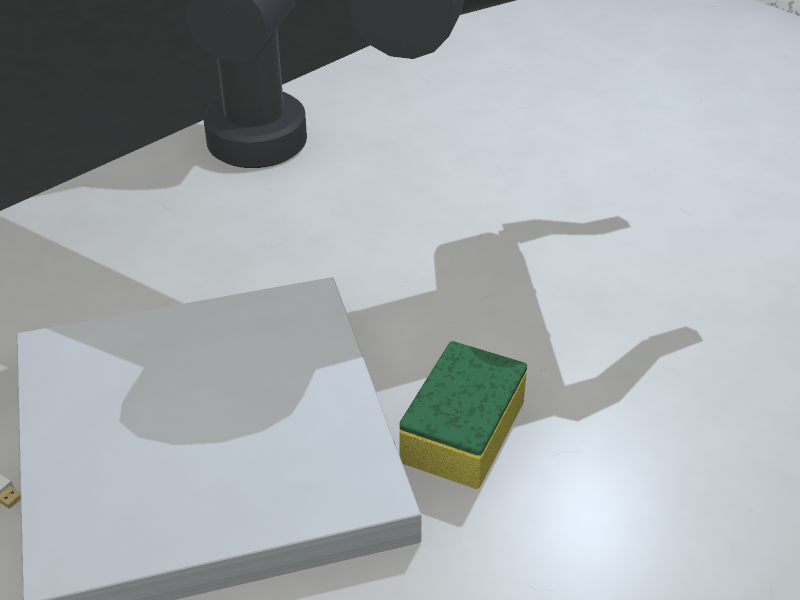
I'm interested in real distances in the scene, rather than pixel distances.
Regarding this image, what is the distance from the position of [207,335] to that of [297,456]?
140 millimetres

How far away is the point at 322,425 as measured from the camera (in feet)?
2.449

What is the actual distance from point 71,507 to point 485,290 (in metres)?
0.371

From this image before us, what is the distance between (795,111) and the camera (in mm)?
1110

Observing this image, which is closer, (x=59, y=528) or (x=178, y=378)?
(x=59, y=528)

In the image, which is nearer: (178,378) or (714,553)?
(714,553)

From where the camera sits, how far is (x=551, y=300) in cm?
88.9

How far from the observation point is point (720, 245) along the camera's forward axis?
94.3cm

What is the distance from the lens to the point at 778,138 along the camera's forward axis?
1.072 meters

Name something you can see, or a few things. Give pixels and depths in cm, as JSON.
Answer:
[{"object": "box", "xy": [203, 448], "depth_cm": 73.1}]

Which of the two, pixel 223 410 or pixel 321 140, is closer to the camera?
pixel 223 410

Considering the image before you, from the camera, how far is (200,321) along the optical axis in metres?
0.828

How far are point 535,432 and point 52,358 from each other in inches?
13.83

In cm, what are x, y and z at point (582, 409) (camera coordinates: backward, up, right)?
(-79.7, -7.9, 13.2)

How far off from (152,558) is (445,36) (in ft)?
1.260

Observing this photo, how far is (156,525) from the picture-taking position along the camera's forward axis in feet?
2.241

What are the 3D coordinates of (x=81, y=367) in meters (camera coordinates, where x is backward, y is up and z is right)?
(-0.790, -0.048, -0.228)

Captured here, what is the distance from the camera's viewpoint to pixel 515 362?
776 millimetres
